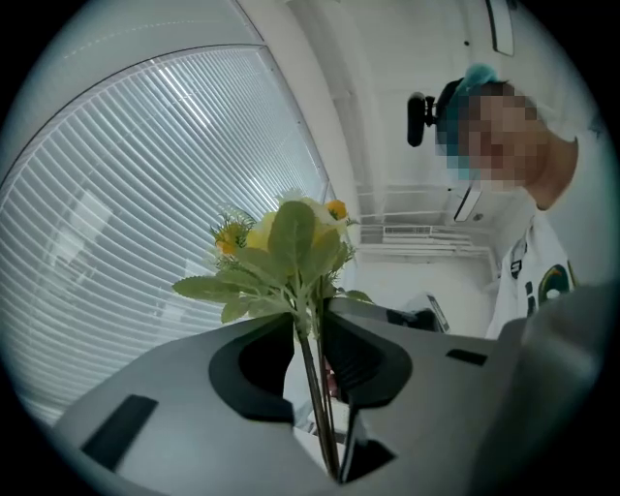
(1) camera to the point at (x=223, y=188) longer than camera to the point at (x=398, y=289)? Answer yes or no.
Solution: No
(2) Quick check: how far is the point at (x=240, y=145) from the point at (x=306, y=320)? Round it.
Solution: Taking depth into account, the point at (x=240, y=145) and the point at (x=306, y=320) are 23 inches apart.
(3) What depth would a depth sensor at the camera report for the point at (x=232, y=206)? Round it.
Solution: From the lens, the point at (x=232, y=206) is about 17 inches away.
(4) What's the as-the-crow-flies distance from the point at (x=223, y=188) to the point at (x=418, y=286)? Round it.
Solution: The straight-line distance between the point at (x=223, y=188) and the point at (x=418, y=286) is 130 inches.
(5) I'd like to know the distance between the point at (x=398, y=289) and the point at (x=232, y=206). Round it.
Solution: The Euclidean distance from the point at (x=398, y=289) to the point at (x=232, y=206) measures 123 inches.
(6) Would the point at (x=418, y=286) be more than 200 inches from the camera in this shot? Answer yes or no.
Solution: No
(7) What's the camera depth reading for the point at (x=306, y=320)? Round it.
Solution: In this image, the depth of the point at (x=306, y=320) is roughly 4 inches.
